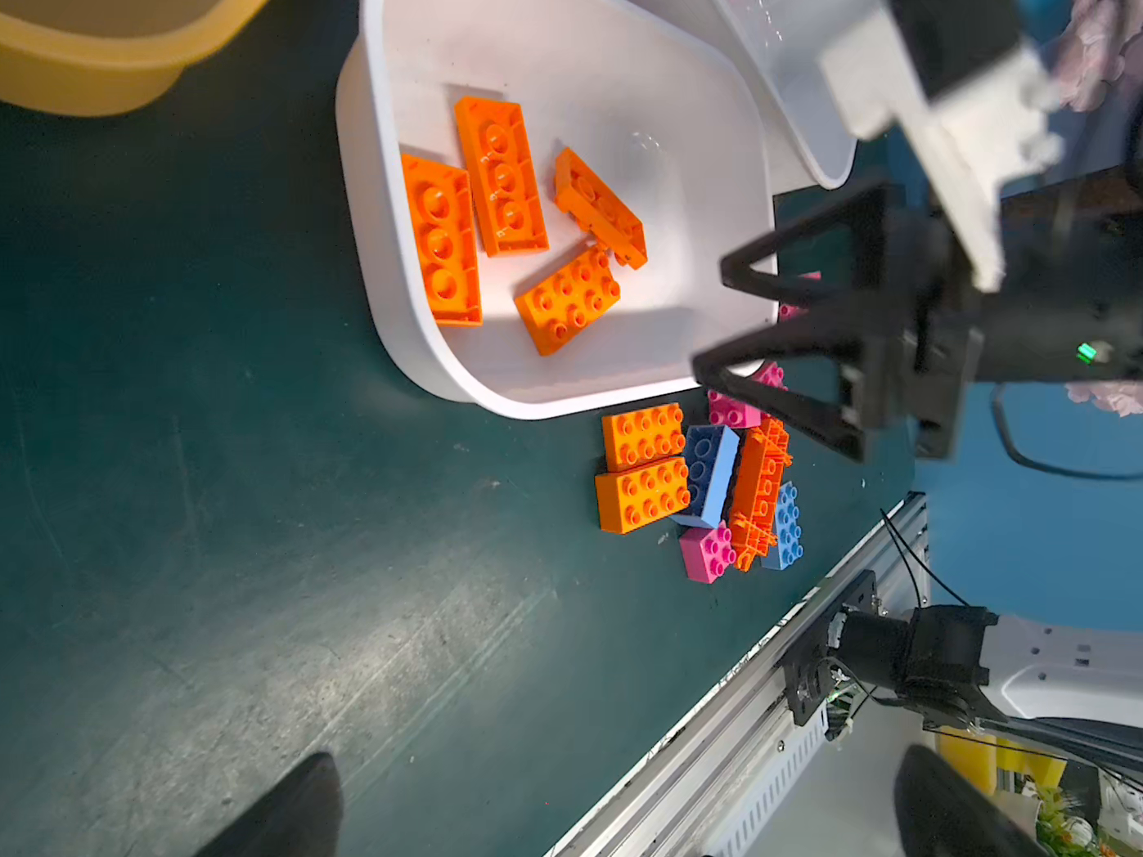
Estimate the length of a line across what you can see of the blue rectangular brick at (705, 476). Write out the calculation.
Physical size: about 6.8 cm
Edges: (696, 527), (715, 425)
Apparent size = sqrt((715 - 696)^2 + (527 - 425)^2) = 104 px
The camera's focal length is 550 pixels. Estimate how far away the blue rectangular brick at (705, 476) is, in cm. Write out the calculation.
Depth = focal length * physical size / apparent size = 550 * 6.8 / 104 = 36.0 cm
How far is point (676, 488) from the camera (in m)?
0.349
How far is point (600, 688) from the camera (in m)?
0.332
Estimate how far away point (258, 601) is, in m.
0.204
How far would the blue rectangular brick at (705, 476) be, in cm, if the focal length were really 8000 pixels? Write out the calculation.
Depth = focal length * physical size / apparent size = 8000 * 6.8 / 104 = 523.1 cm
